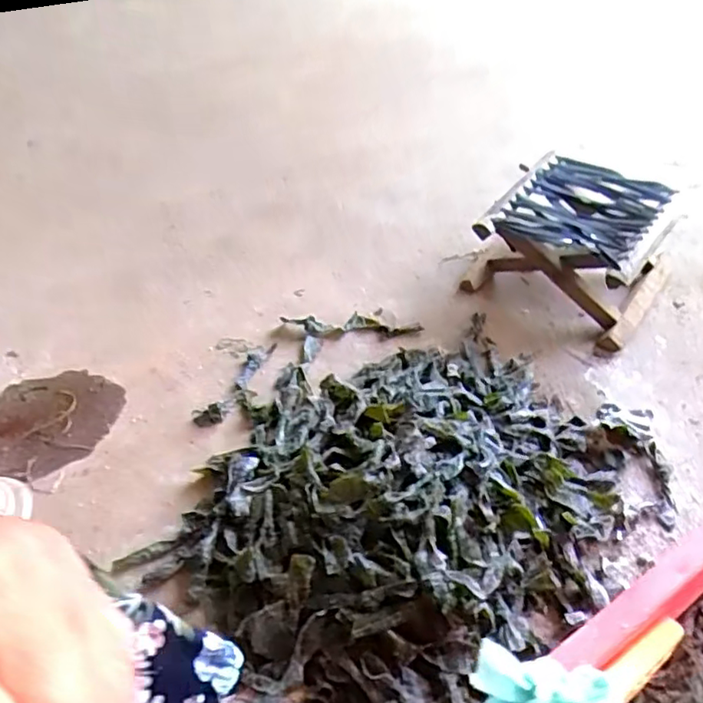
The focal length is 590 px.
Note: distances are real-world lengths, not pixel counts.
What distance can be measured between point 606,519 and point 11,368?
0.825 metres

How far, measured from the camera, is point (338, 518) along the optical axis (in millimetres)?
567

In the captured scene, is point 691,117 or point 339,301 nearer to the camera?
point 339,301

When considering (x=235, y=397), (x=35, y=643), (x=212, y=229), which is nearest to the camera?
(x=35, y=643)

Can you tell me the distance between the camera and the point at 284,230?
1.047 meters

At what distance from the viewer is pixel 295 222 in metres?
1.033

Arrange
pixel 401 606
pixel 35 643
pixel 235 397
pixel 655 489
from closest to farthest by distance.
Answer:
1. pixel 35 643
2. pixel 401 606
3. pixel 655 489
4. pixel 235 397

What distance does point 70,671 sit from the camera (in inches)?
5.00

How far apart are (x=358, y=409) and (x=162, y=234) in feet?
2.145

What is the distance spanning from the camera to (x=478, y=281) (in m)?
0.958

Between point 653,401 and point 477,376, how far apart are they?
233mm

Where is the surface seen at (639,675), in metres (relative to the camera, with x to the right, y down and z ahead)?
(0.149, 0.168, 0.306)

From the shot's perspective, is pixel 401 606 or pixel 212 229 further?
pixel 212 229

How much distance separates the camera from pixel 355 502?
0.571 metres

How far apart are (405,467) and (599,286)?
1.607 ft

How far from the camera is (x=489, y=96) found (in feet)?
3.656

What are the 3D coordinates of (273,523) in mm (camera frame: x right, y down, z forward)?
(-82, 180, 619)

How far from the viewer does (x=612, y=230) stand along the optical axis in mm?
845

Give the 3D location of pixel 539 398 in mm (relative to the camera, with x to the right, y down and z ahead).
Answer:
(246, 62, 771)

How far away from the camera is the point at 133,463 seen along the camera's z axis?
0.743 metres

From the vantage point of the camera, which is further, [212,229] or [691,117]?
[691,117]

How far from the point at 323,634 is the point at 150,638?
0.642 ft

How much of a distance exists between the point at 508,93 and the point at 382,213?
1.100ft
